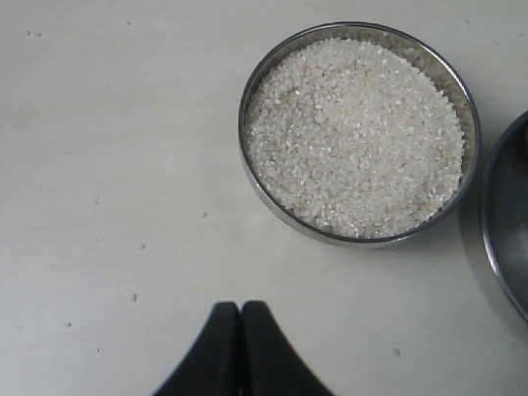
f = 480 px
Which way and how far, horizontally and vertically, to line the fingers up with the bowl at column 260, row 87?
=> right: 14 mm; up: 40 mm
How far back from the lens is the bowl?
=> 293 mm
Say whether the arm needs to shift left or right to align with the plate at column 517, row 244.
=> right
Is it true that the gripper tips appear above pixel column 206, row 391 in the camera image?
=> yes
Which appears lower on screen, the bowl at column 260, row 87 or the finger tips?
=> the finger tips
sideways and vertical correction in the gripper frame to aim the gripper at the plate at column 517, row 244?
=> right: 183 mm; down: 59 mm
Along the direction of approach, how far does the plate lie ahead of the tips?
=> 187 mm
